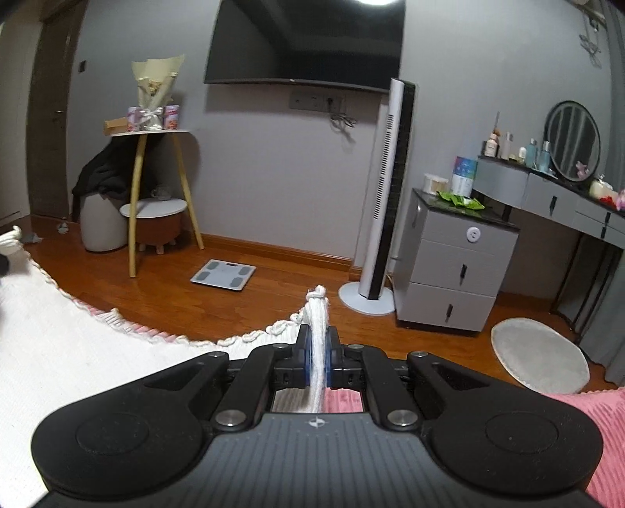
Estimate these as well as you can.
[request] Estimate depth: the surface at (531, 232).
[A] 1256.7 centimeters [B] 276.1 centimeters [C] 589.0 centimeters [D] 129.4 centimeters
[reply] D
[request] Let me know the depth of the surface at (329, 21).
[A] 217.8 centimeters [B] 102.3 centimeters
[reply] B
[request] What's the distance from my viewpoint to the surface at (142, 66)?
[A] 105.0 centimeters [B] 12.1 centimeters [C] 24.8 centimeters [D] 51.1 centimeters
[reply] A
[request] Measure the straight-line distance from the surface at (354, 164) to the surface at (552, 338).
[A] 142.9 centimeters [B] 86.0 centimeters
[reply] A
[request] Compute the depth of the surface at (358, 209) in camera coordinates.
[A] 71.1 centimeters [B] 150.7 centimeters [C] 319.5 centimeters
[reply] B
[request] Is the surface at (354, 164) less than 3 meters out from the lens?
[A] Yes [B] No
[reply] A
